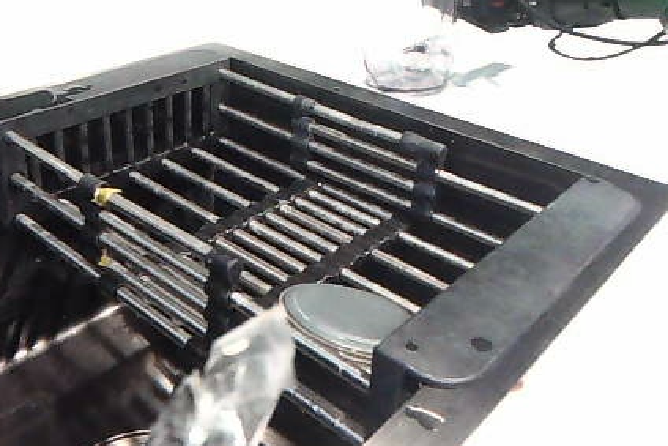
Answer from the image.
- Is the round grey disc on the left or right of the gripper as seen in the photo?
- right
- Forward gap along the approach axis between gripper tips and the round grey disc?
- 22.0 centimetres
